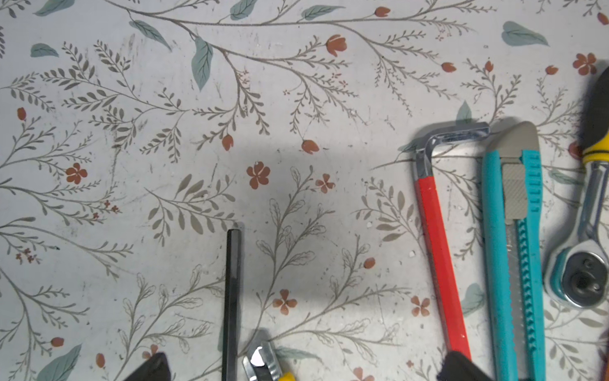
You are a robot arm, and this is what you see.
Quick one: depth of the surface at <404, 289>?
0.168 m
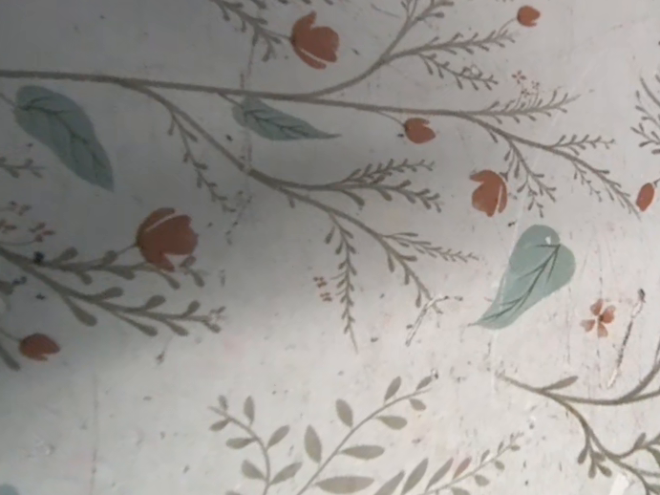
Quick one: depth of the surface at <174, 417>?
0.158 m
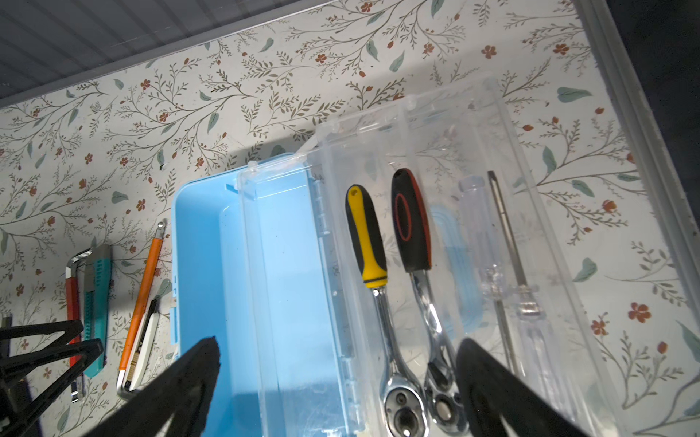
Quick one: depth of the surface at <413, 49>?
0.318 m
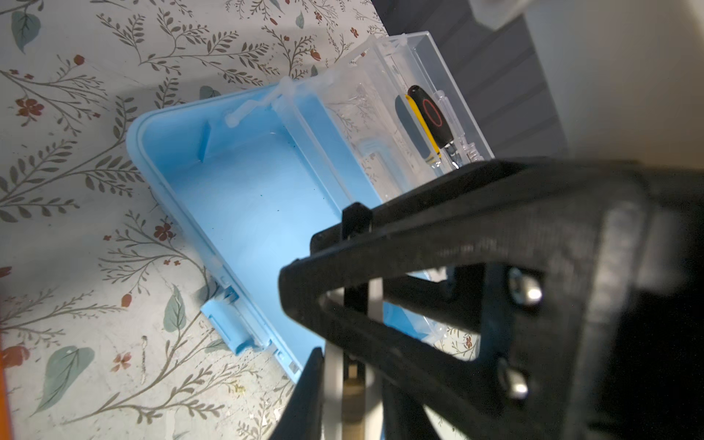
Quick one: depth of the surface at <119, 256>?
0.181 m
